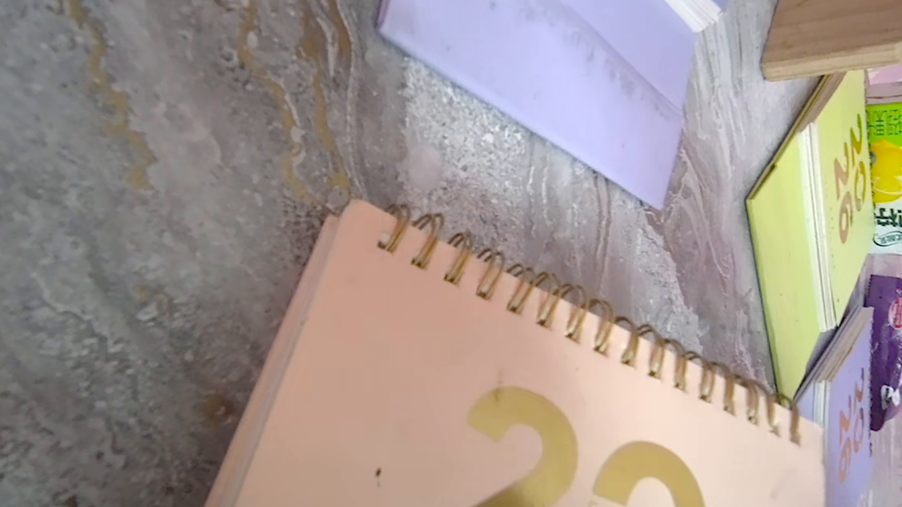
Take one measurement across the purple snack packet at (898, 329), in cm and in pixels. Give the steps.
True size ≈ 12.2 cm
Edge pixels: (897, 278), (901, 410)
Apparent size = sqrt((901 - 897)^2 + (410 - 278)^2) = 132 px
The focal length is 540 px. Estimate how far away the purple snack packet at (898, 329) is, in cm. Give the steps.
Distance = focal length * true size / apparent size = 540 * 12.2 / 132 = 49.9 cm
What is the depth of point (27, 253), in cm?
9.1
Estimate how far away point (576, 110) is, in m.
0.184
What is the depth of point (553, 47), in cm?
17.2
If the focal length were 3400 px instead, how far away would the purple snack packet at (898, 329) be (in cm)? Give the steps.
Distance = focal length * true size / apparent size = 3400 * 12.2 / 132 = 314.2 cm
